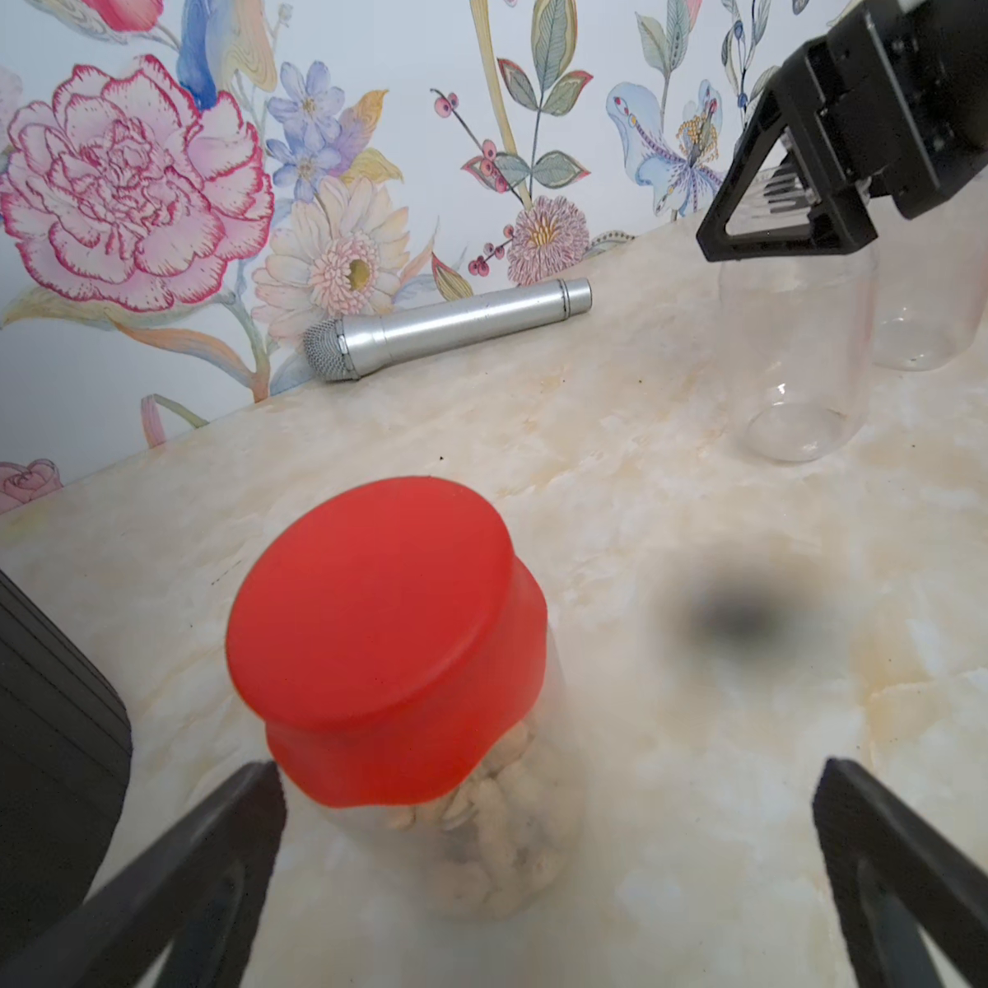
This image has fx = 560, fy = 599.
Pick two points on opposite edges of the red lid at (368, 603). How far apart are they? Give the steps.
True span ~ 7.2 cm
Opposite edges: (315, 508), (465, 775)
Span in pixels = sqrt((465 - 315)**2 + (775 - 508)**2) = 306 px
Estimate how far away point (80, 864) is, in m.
0.212
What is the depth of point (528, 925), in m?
0.182
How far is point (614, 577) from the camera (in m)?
0.275
